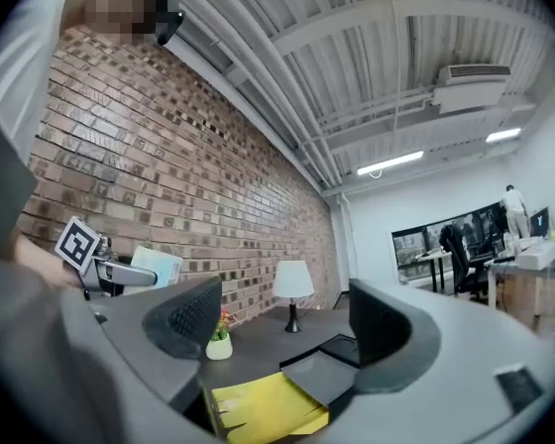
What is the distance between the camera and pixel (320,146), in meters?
2.02 m
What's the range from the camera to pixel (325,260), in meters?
2.61 m
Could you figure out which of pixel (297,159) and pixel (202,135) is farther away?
pixel (297,159)
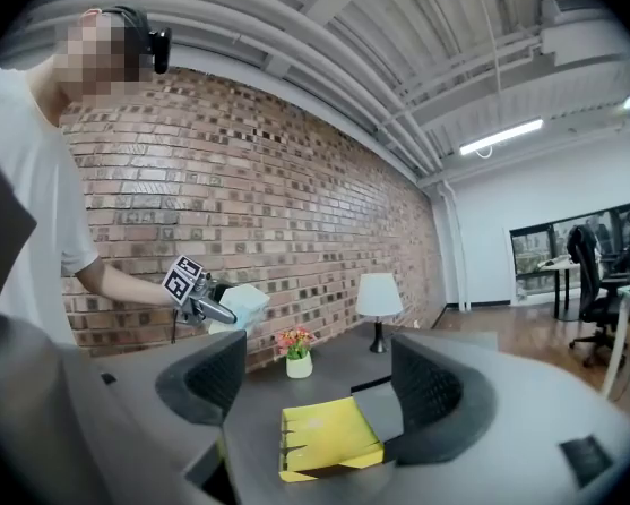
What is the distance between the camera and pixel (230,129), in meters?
0.72 m
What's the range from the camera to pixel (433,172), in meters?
2.50 m
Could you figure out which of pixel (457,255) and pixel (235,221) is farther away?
pixel (457,255)
